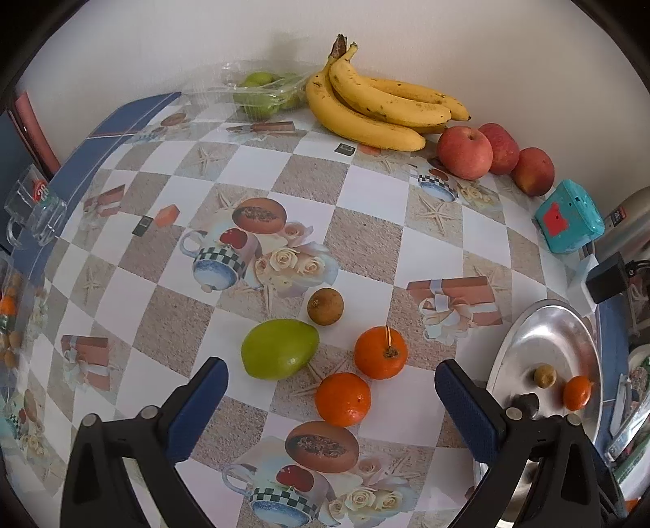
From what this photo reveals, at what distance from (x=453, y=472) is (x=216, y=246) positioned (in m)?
0.283

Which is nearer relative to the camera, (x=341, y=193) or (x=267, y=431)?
(x=267, y=431)

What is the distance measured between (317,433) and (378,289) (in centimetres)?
12.1

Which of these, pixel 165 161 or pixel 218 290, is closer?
pixel 218 290

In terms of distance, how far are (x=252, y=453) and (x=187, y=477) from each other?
64 millimetres

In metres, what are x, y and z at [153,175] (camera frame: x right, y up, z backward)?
(-0.216, 0.136, -0.230)

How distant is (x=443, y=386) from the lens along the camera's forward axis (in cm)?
9.7

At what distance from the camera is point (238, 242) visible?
0.679 feet

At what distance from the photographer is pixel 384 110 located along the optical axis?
0.227 m

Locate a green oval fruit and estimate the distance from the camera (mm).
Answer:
[279, 348], 146 mm

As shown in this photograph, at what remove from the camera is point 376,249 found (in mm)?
213

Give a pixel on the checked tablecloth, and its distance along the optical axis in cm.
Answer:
(366, 240), 21.6 cm

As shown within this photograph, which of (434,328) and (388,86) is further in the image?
(388,86)

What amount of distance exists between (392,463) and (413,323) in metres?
0.113

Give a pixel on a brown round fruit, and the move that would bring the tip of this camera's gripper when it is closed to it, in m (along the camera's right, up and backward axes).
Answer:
(325, 306), offset (-0.002, 0.021, -0.039)

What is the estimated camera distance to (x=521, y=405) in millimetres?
155

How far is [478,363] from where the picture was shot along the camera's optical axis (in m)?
0.182

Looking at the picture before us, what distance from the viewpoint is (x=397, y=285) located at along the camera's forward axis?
0.665 feet

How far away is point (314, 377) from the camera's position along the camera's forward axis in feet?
0.563

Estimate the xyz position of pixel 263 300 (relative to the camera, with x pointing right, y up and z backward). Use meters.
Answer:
(-0.052, -0.011, -0.190)
